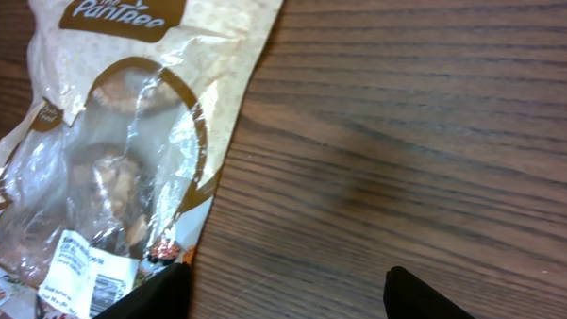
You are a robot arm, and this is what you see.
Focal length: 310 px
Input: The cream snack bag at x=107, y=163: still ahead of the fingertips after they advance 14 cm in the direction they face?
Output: No
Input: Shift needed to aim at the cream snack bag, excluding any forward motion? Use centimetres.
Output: The move is 9.0 cm to the left and 1.1 cm up.
